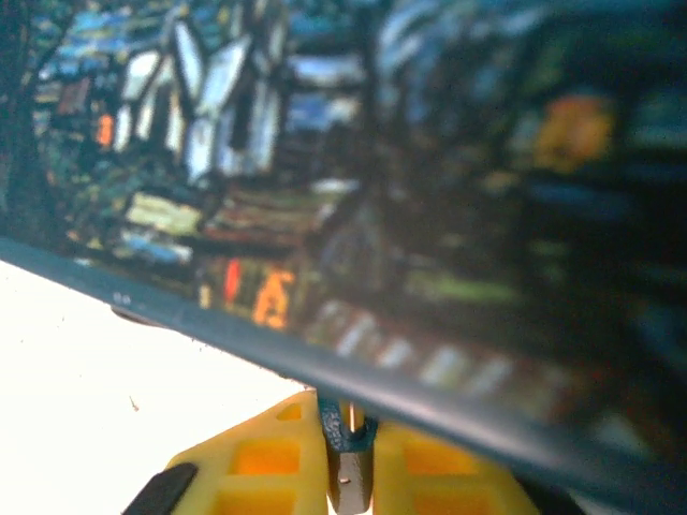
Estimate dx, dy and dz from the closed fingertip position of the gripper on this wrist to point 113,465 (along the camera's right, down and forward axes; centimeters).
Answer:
(-8.8, 4.1, 6.2)

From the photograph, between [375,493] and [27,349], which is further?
[27,349]

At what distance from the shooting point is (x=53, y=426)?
0.591 feet

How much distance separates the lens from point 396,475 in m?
0.06

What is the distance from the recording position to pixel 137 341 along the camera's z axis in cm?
15.4

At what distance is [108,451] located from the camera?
15.7 cm

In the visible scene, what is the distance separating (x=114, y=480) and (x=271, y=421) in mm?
116

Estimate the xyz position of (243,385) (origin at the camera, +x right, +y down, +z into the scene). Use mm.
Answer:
(-30, 37, 125)

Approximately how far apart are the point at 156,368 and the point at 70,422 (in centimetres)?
6.2

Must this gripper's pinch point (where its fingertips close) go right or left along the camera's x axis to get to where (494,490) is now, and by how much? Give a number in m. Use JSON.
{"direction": "right", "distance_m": 0.019}

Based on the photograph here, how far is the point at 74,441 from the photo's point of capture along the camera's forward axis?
0.17m

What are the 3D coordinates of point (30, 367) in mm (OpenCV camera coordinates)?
(-148, 50, 196)

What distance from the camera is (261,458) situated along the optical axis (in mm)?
73

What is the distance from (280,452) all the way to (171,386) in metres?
0.08

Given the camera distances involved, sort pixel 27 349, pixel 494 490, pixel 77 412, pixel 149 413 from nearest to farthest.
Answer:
pixel 494 490 → pixel 149 413 → pixel 77 412 → pixel 27 349

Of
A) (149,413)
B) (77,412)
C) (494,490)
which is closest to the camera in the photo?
(494,490)

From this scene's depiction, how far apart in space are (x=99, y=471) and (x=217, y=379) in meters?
0.07

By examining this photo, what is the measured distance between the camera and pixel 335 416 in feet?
0.23

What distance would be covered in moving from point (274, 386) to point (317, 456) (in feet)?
0.18

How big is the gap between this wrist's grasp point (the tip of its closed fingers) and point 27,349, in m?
0.19

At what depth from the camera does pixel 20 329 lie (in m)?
0.20

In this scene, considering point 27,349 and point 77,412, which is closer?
point 77,412

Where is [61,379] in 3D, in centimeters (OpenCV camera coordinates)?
(-12.3, 5.1, 18.0)

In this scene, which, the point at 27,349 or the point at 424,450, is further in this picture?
the point at 27,349

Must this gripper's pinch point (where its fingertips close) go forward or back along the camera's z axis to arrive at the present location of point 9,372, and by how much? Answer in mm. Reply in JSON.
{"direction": "forward", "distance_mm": 113}

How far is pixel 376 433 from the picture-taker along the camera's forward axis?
73mm
